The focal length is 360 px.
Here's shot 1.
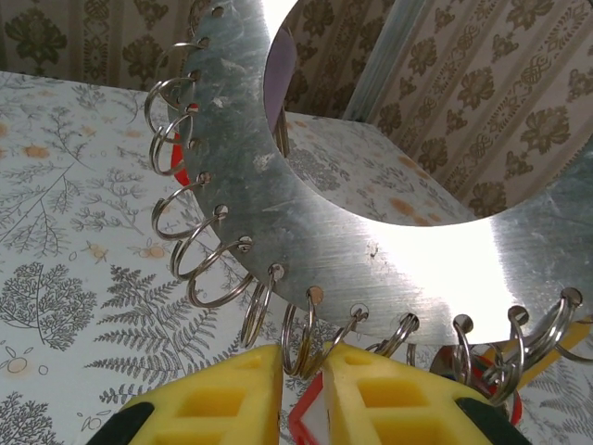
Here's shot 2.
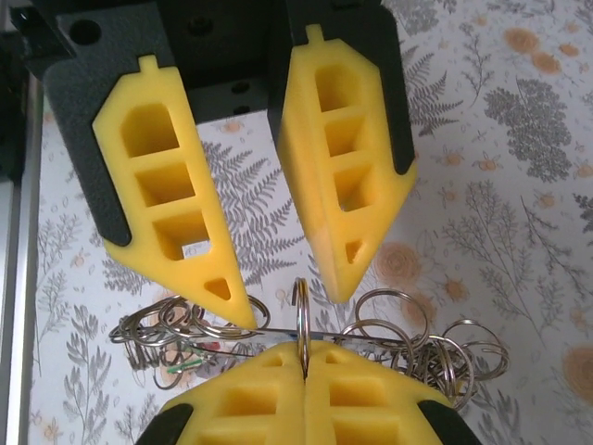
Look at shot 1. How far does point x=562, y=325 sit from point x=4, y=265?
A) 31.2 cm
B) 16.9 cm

A

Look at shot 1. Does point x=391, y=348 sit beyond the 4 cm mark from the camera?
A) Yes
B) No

A

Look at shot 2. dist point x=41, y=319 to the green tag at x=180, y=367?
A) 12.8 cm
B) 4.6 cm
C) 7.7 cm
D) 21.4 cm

A

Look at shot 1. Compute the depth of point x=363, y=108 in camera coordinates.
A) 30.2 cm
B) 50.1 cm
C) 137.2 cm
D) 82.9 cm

D

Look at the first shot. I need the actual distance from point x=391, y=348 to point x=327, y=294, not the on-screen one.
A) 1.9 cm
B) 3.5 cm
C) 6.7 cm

A

